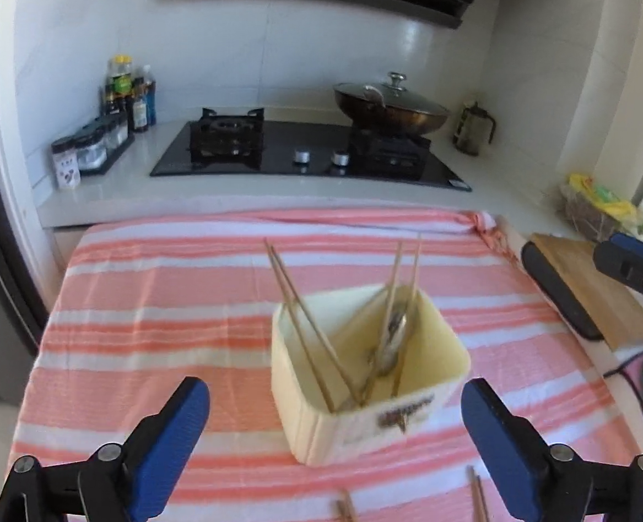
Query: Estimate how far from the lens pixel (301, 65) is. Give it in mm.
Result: 969 mm
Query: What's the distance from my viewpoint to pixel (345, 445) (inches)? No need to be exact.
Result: 11 in
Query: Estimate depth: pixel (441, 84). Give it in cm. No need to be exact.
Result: 105 cm
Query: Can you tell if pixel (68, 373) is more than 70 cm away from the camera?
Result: No
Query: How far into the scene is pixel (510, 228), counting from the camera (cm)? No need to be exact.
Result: 67 cm
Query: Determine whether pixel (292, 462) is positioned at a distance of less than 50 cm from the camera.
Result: Yes
